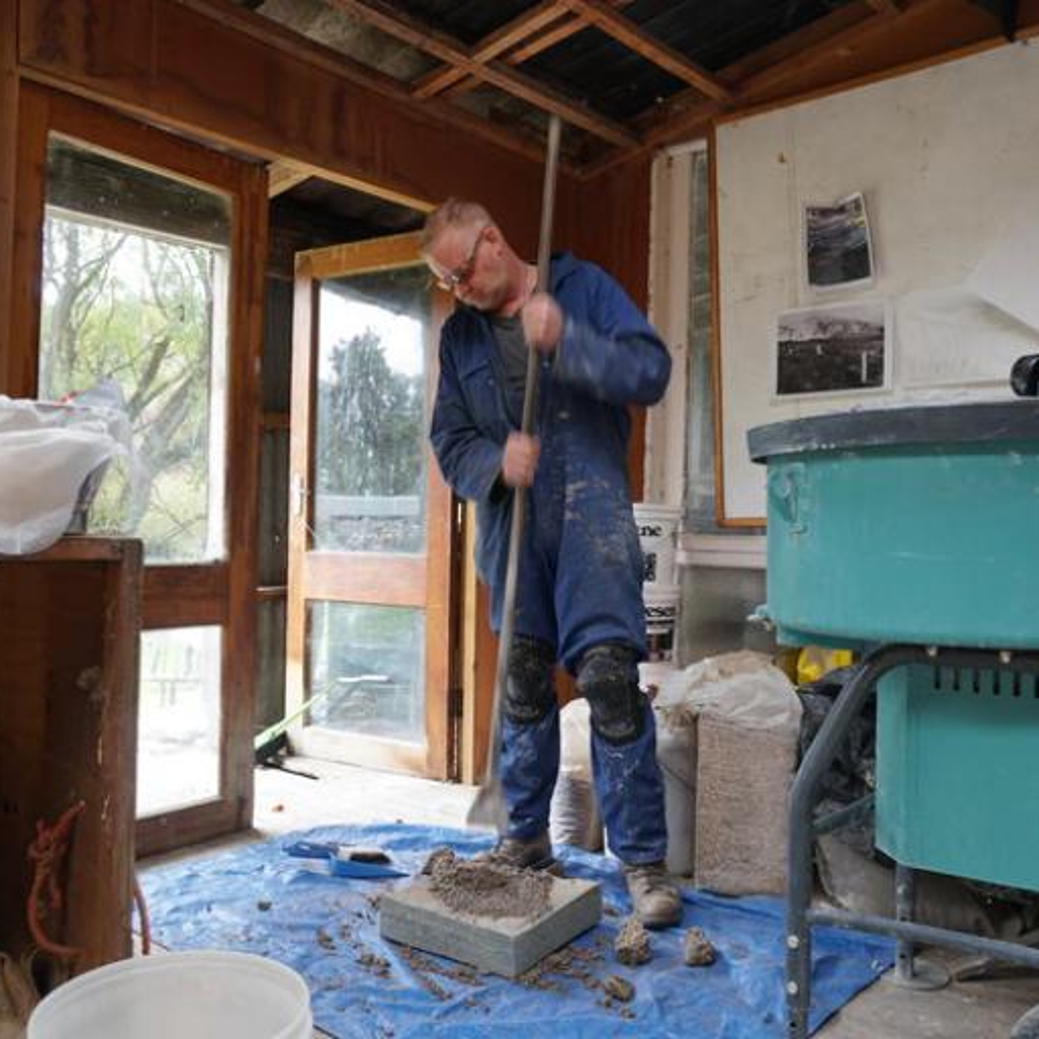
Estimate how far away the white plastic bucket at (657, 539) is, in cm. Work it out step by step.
Opposite edges: (657, 504), (657, 584)
Actual size ≈ 24.3 cm
Apparent size = 584 − 504 = 80 px
Focal length ≈ 940 px
Distance = focal length × actual size ÷ apparent size = 940 × 24.3 ÷ 80 = 285.5 cm
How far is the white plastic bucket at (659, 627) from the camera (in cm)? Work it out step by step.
Opposite edges: (661, 584), (661, 661)
Actual size ≈ 23.1 cm
Apparent size = 661 − 584 = 77 px
Distance = focal length × actual size ÷ apparent size = 940 × 23.1 ÷ 77 = 282.0 cm
